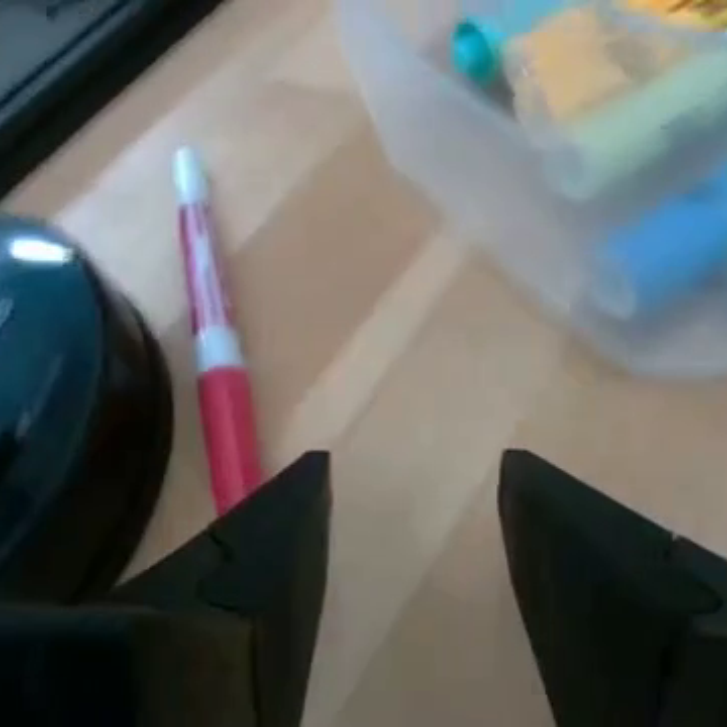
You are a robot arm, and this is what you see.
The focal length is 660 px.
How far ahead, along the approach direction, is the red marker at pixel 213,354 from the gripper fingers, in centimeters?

About 5.0 cm.

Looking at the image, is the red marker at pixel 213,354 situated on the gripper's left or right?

I'd say left.

